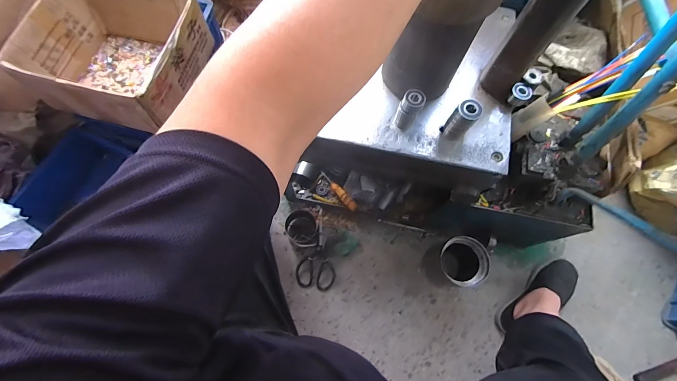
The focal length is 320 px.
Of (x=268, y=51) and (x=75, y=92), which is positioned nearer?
(x=268, y=51)

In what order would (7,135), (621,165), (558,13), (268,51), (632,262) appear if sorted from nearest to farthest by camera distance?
(268,51) → (558,13) → (621,165) → (7,135) → (632,262)

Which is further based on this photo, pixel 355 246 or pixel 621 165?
pixel 355 246

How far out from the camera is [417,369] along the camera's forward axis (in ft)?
2.793

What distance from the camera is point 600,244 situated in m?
0.952

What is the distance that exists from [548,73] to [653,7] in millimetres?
185

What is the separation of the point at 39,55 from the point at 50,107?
6.11 inches

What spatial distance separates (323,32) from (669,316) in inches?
50.34

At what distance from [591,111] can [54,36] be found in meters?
1.117

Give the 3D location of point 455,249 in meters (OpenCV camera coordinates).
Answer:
(0.347, 0.174, 0.936)

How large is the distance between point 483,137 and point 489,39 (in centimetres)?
21.9

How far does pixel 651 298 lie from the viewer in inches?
36.68

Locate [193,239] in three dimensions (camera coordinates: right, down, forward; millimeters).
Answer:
(-76, 26, 164)

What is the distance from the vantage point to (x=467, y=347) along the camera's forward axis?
0.871m

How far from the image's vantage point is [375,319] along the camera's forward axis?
34.86 inches

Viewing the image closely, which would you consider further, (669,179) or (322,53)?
(669,179)

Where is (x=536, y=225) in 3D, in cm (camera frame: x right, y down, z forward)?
(53.0, 9.5, 84.4)

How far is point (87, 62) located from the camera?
77.4 centimetres

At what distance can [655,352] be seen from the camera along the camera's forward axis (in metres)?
0.884

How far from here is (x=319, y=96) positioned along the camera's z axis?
0.677 feet

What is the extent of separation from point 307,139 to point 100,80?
31.23 inches

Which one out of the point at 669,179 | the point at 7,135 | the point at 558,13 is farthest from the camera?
the point at 669,179

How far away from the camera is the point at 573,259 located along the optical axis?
95.8 centimetres
